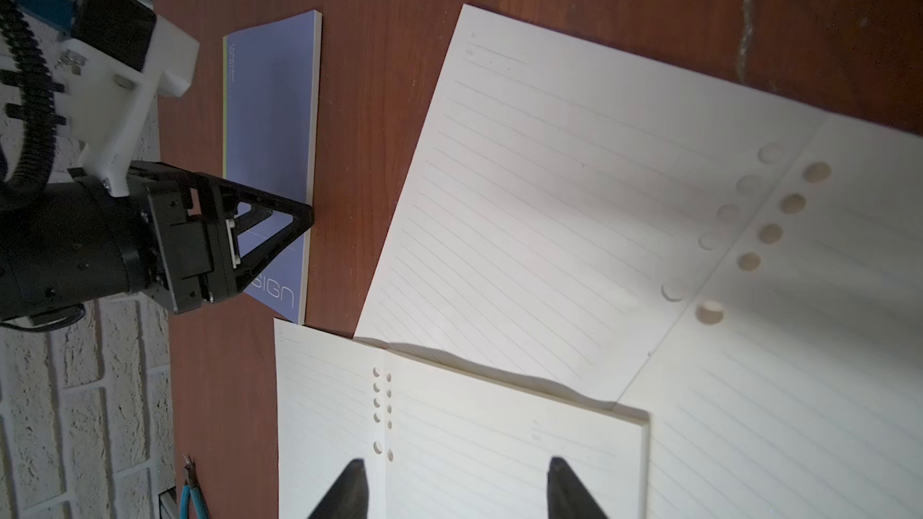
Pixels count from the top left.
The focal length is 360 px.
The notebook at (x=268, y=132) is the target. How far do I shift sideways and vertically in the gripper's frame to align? 16.3cm to the left; 6.0cm up
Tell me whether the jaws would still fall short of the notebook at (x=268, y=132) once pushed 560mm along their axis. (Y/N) N
